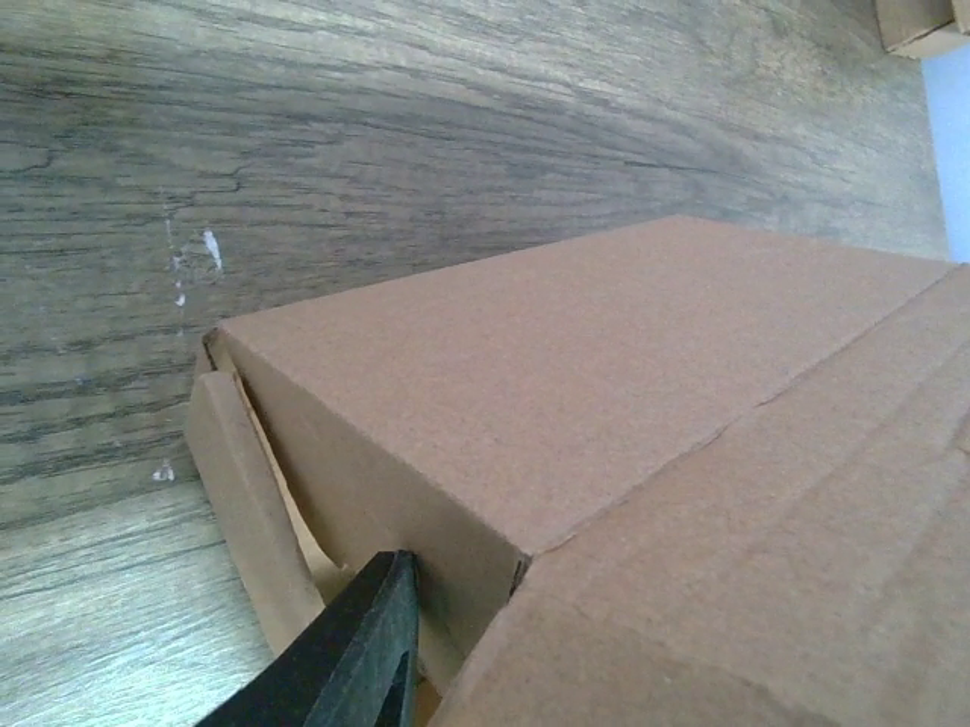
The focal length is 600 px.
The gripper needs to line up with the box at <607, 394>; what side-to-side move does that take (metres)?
Right: 0.019 metres
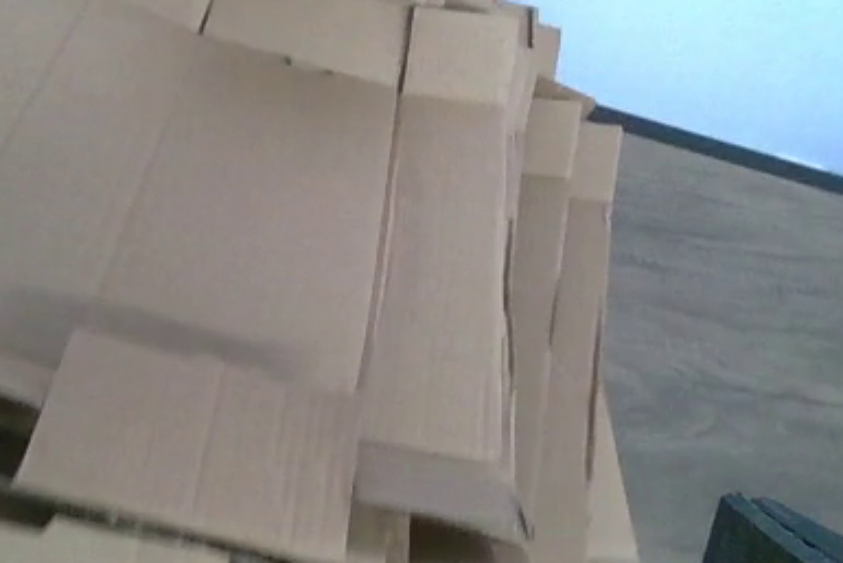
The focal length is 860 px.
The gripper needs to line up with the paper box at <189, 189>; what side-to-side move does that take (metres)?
Left: 0.045 metres
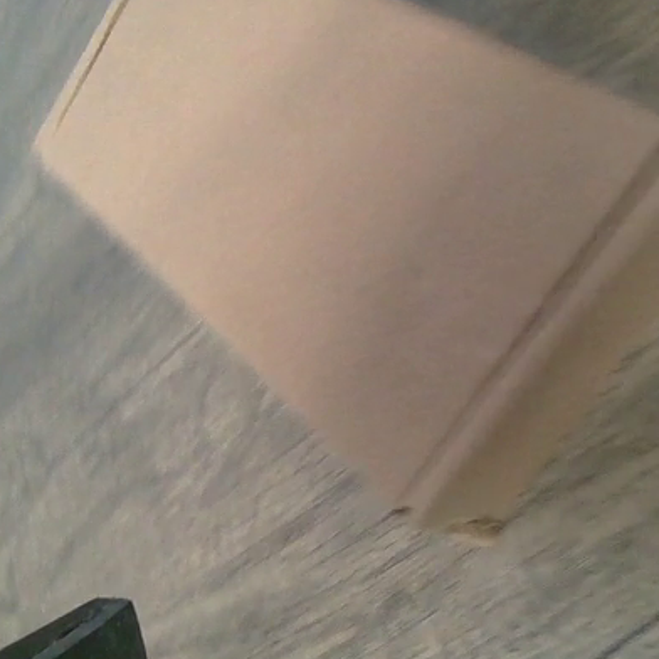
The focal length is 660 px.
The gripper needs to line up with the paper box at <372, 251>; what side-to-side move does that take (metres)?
Left: 0.013 metres
